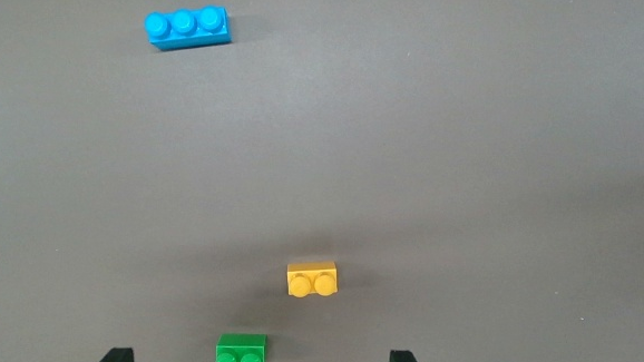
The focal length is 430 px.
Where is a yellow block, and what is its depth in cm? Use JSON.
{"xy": [313, 277], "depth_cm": 55.7}
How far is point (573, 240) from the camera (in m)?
0.575
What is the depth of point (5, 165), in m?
0.567
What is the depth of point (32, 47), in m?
0.544
